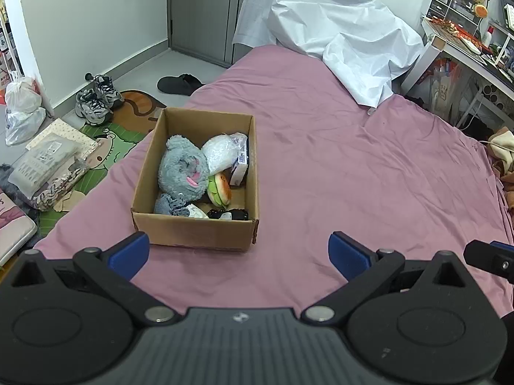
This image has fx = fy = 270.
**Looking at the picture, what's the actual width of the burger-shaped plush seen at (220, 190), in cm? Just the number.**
3.5

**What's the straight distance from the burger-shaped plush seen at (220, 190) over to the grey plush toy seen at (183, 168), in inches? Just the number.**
2.6

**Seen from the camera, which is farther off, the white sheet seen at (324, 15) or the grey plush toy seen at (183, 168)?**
white sheet

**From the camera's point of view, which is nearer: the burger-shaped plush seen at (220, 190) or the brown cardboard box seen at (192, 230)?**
brown cardboard box

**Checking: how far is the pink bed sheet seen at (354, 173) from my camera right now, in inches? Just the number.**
19.5

